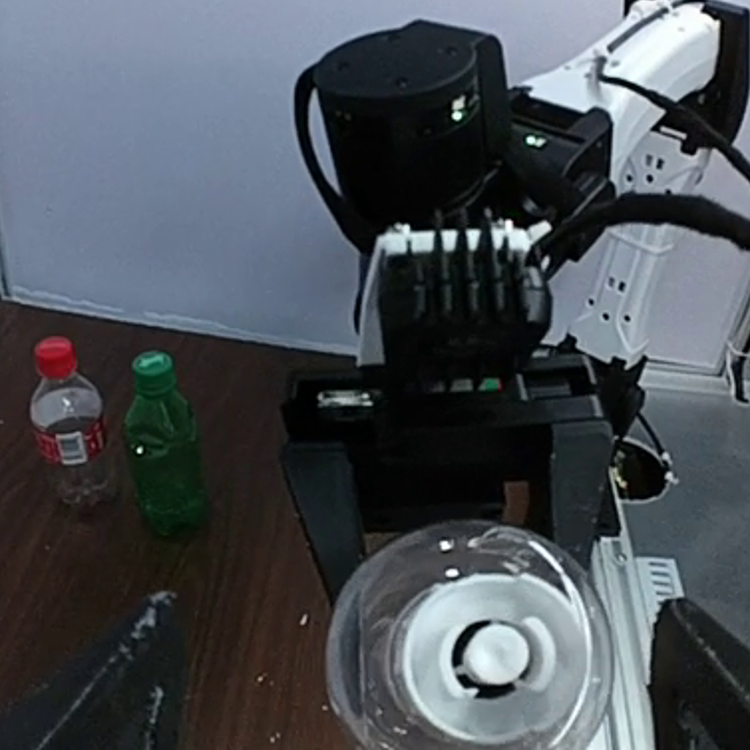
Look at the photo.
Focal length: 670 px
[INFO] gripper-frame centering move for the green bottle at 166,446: left: 187 millimetres and down: 209 millimetres
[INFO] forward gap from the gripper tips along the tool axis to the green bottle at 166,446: 313 millimetres
